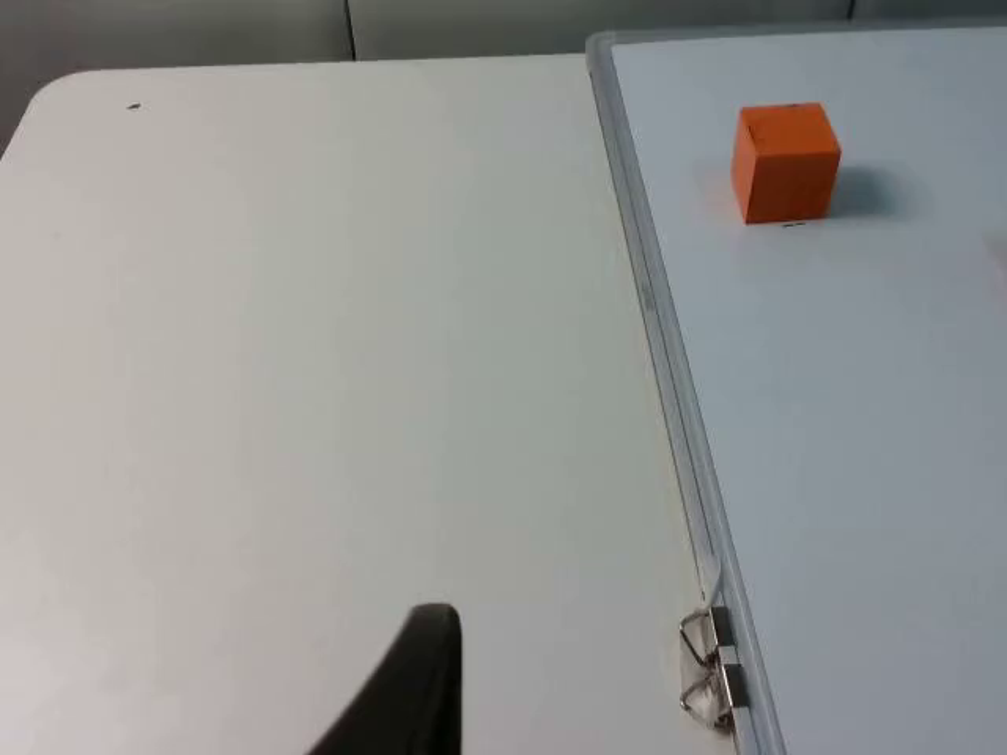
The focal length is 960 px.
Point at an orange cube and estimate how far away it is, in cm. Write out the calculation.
Location: (784, 164)
Endpoints: (785, 106), (785, 220)
Span in pixels = 220 - 106 = 114 px
Real span ≈ 6.9 cm
Depth = focal length · real span / span in pixels = 960 · 6.9 / 114 = 58.1 cm
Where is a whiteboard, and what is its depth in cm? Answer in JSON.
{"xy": [844, 338], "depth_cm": 53.9}
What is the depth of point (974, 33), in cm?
75.0
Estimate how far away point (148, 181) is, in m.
0.66
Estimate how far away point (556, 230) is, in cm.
61.9
